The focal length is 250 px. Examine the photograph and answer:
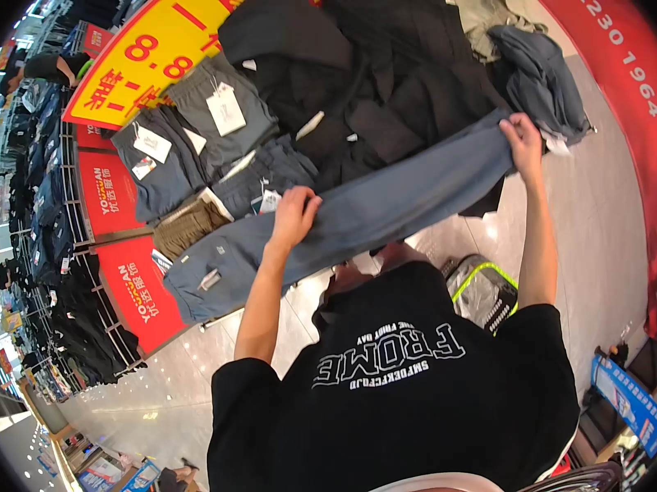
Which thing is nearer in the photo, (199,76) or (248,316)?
(248,316)

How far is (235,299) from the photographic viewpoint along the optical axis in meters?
0.623

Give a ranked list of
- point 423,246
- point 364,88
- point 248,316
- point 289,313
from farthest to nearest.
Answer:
point 289,313 → point 423,246 → point 364,88 → point 248,316

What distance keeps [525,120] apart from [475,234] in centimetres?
107.8

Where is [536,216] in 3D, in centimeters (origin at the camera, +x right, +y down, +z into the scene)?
(35.7, -5.1, 32.3)

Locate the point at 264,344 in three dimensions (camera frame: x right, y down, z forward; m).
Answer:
(-0.109, 0.167, 0.398)

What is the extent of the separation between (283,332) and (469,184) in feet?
4.664

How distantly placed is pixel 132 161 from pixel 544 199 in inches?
40.61

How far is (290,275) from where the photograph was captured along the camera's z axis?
597 millimetres

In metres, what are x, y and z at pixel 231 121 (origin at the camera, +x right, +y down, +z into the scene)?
(-0.266, -0.340, 0.594)

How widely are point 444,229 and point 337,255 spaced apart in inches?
36.58

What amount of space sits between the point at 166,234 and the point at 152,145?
0.284m

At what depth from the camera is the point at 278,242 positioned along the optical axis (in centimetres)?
47.7

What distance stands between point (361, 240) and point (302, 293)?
1078 mm

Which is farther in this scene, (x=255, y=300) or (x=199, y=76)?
(x=199, y=76)

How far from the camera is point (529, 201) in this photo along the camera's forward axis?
33.8 centimetres

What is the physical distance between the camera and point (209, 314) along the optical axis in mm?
638

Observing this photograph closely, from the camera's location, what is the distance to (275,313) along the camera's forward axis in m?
0.443

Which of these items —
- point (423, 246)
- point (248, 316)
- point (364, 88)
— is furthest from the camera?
point (423, 246)

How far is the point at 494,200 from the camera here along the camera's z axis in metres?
0.465

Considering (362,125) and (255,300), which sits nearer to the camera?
(255,300)

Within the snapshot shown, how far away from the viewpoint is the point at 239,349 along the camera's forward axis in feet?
1.248

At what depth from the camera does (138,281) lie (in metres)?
1.216
